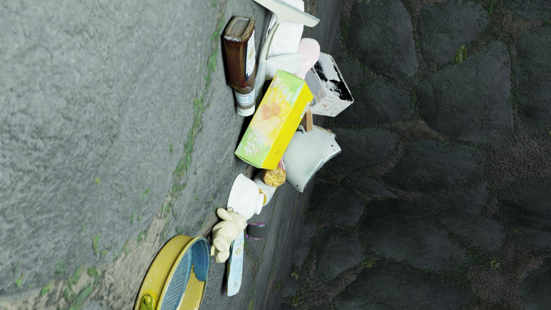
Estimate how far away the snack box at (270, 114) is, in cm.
90.2
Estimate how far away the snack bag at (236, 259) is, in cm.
98.9
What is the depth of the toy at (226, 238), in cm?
80.0
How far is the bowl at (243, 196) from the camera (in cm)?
92.5
